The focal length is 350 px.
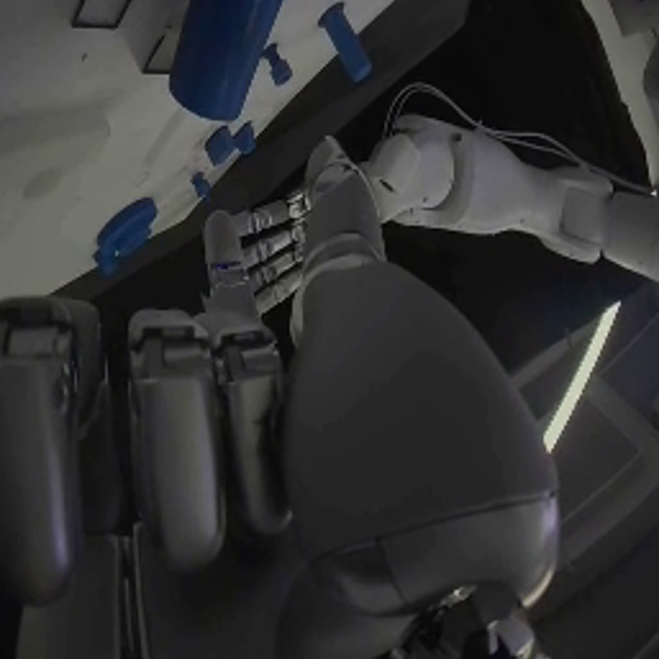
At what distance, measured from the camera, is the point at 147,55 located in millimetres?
105

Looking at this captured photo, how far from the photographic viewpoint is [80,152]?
128 mm

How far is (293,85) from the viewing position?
0.28 m

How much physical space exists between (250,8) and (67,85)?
0.274 feet

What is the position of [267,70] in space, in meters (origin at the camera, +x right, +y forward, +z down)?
(-0.043, 0.216, -0.148)

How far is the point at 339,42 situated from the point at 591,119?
3.980 ft

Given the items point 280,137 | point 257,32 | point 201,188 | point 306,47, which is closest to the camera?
point 257,32

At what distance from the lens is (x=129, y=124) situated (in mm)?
162

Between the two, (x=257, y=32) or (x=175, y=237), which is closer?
(x=257, y=32)

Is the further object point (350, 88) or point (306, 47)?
point (350, 88)

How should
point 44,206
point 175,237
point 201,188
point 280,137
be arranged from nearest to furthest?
point 44,206 → point 201,188 → point 280,137 → point 175,237

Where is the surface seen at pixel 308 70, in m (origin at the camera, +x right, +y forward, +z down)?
(-0.017, 0.275, -0.186)

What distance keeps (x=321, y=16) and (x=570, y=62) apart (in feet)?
3.91

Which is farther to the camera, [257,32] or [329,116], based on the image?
[329,116]

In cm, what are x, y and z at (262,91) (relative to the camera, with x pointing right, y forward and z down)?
(-5.2, 24.5, -15.2)

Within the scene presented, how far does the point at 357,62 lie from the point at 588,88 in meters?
1.21

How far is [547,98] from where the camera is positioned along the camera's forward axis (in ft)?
3.05

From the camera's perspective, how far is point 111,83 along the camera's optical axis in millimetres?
124

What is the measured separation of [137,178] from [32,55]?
155 mm

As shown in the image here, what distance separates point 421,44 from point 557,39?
82.5 cm

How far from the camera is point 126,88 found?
13.5 cm

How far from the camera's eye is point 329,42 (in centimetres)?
24.4

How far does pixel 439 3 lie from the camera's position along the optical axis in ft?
1.11
